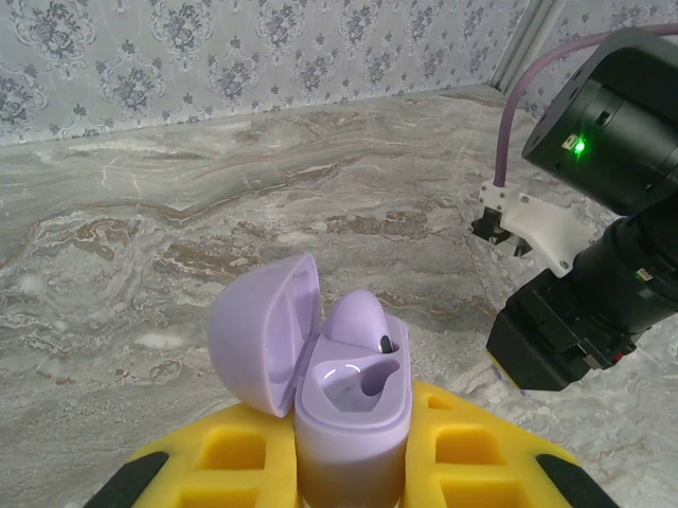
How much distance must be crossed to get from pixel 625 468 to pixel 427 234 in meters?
0.267

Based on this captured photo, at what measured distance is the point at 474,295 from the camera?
41.2 cm

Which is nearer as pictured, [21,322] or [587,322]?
[587,322]

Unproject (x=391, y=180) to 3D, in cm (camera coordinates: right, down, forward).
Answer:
(5.7, -9.0, 50.6)

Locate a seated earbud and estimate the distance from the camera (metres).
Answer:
(359, 319), 0.086 metres

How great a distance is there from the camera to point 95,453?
0.840ft

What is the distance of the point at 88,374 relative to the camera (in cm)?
28.5

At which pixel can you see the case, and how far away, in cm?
(350,414), 6.6 cm

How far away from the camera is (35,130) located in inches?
16.88

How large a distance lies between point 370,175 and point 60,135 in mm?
345

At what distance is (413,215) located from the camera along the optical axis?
0.472 m

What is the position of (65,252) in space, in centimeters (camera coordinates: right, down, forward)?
(-23.3, -0.2, 34.3)

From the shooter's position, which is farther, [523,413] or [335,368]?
[523,413]

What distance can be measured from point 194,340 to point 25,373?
4.28 inches

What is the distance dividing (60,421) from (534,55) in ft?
2.830

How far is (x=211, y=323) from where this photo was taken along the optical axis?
2.81 inches

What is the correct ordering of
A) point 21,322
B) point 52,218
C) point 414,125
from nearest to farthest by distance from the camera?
1. point 21,322
2. point 52,218
3. point 414,125

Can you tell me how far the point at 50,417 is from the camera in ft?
0.864

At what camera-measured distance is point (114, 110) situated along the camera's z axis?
0.460 m
